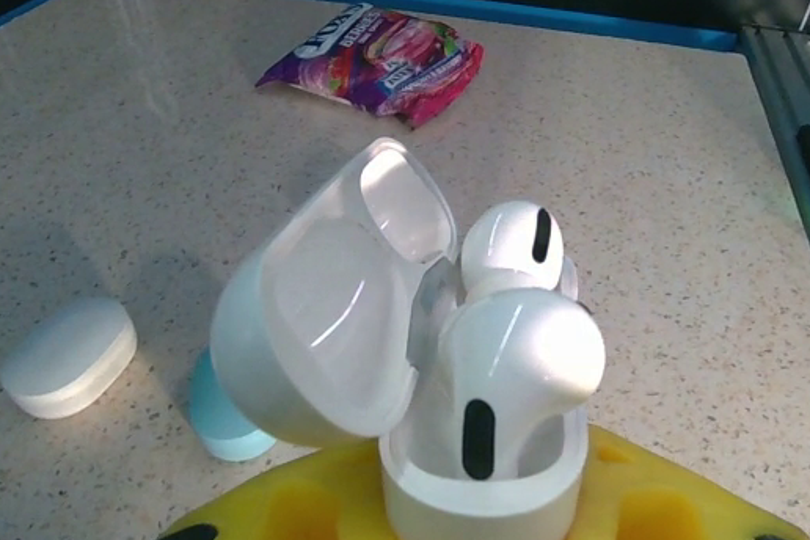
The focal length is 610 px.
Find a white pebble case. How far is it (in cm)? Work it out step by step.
Location: (68, 357)
Endpoints: (38, 324), (105, 390)
Apparent size = √((105 − 38)² + (390 − 324)²) = 94 px
Actual size ≈ 4.5 cm
Distance = focal length × actual size / apparent size = 610 × 4.5 / 94 = 29.2 cm
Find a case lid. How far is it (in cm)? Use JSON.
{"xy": [327, 330], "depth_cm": 5.8}
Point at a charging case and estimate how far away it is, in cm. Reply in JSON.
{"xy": [479, 518], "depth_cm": 5.3}
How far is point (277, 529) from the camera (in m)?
0.07
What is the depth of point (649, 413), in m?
0.30
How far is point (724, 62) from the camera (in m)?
0.59
